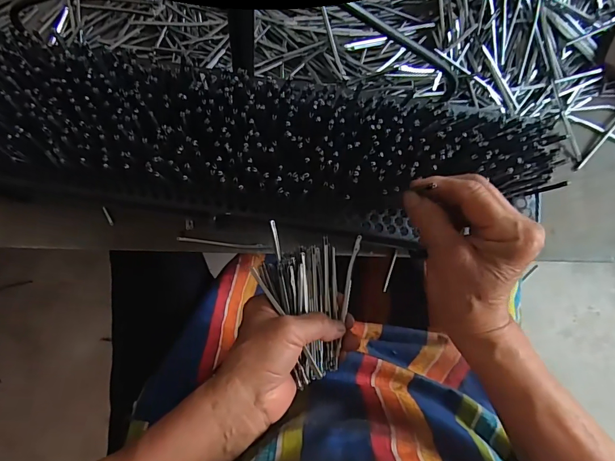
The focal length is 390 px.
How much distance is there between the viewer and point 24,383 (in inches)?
34.80

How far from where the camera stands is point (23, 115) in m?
0.30

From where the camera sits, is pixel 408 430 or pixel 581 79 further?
pixel 581 79

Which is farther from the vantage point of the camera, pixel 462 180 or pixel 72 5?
pixel 72 5

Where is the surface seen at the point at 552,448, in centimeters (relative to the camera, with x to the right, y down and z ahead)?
(15.9, 14.3, 28.0)

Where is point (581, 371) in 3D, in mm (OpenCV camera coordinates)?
(676, 351, 1067)

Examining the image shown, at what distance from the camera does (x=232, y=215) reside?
0.37 meters

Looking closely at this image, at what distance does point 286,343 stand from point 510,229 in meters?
0.17

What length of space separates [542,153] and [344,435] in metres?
0.29

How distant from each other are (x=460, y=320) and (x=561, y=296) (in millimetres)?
931

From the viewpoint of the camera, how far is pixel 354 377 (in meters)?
0.41

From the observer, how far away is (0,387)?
0.85m

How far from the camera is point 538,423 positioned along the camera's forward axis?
0.28 meters

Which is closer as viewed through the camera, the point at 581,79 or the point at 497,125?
the point at 497,125

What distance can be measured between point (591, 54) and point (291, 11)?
362mm

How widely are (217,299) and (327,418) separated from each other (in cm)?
21.7

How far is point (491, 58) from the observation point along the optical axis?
1.588 feet

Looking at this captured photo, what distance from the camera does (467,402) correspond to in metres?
0.40

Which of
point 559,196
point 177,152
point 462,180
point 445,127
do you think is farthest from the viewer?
point 559,196

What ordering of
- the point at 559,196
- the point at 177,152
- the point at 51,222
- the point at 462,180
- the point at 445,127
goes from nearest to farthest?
1. the point at 462,180
2. the point at 177,152
3. the point at 445,127
4. the point at 51,222
5. the point at 559,196

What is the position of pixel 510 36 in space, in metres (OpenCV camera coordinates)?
(0.236, -0.230, 0.485)

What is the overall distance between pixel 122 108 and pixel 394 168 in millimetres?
237

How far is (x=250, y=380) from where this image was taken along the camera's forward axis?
283 millimetres
